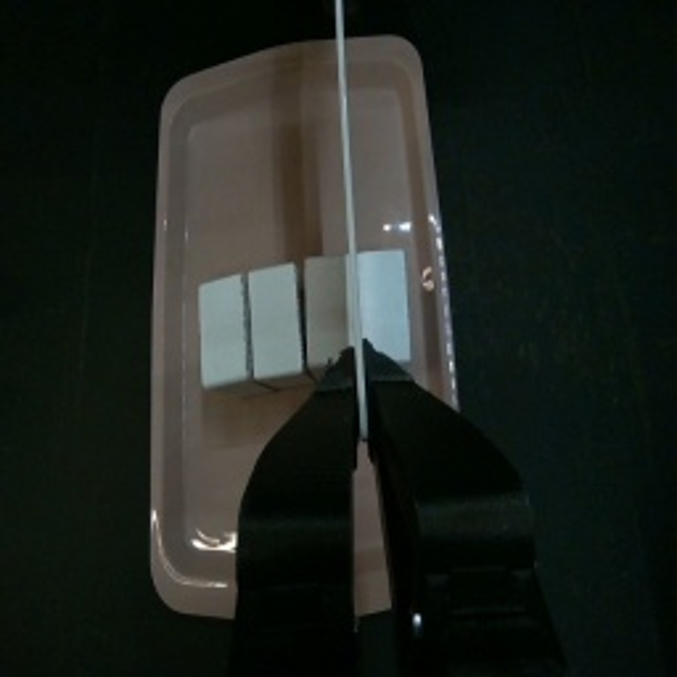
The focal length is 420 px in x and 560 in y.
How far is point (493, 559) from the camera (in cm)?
7.2
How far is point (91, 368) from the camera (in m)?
0.230
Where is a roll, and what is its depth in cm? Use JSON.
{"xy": [276, 329], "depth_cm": 17.6}
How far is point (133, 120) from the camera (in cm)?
25.9
